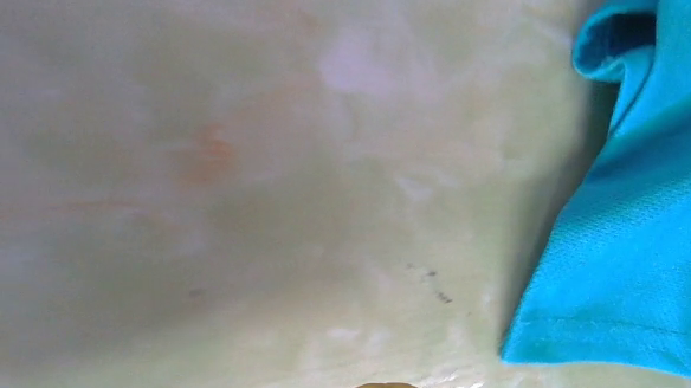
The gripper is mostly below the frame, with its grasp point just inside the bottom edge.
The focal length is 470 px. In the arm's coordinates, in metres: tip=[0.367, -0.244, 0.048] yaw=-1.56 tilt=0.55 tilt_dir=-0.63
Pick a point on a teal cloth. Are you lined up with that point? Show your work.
Teal cloth: pixel (645, 278)
Where the gripper would land: (341, 333)
Error right in the image ~ 0.096 m
Error up in the image ~ 0.012 m
Image right, in the arm's axes = (cos(yaw), sin(yaw)) = (cos(-1.56), sin(-1.56)) = (0.011, -1.000)
Image up, in the arm's axes = (-sin(yaw), cos(yaw)) = (1.000, 0.011)
Move = error right * image right + error up * image up = 0.096 * (0.011, -1.000) + 0.012 * (1.000, 0.011) = (0.013, -0.096) m
Goal = tip + move = (0.367, -0.244) + (0.013, -0.096) = (0.380, -0.340) m
Length of the move = sqrt(0.013**2 + (-0.096)**2) = 0.097 m
Lined up (within 0.02 m)? 0.097 >= 0.02, so no
